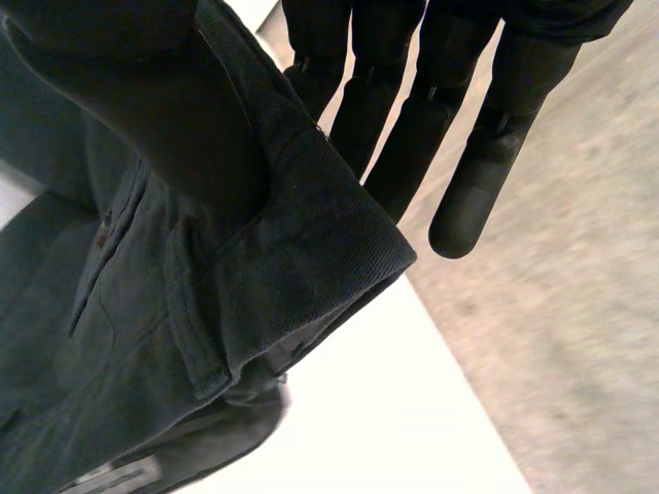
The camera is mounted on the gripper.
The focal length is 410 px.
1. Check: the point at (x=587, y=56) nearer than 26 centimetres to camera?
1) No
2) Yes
1
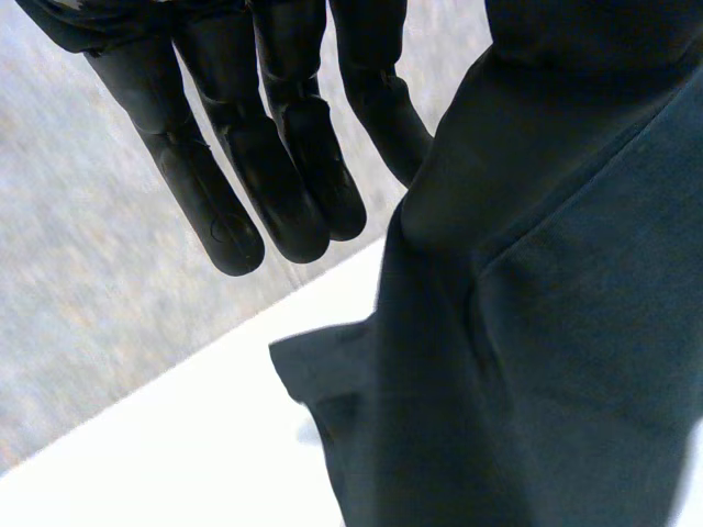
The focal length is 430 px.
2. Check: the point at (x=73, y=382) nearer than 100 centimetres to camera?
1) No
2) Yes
2
